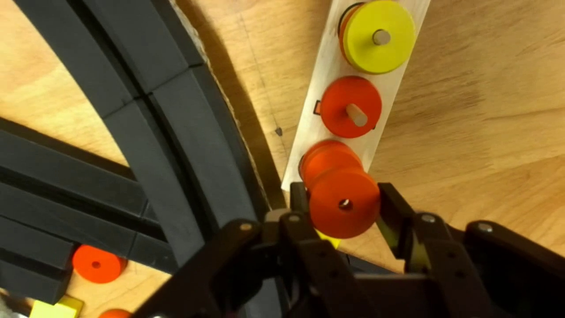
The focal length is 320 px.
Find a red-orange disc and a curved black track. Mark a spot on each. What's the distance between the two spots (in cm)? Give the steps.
Red-orange disc: at (348, 101), depth ≈ 19.2 cm
Curved black track: at (190, 115), depth ≈ 17.0 cm
Difference across the image ≈ 8.8 cm
Depth difference = 19.2 − 17.0 = 2.2 cm
Total distance = √(difference across the image² + depth difference²) = √(8.8² + 2.2²) = 9.1 cm
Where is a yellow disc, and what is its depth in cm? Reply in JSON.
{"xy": [379, 35], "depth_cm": 16.5}
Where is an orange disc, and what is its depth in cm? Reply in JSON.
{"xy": [346, 210], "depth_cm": 16.1}
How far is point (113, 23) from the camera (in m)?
0.16
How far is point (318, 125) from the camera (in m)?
0.21
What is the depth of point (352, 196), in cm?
15.8
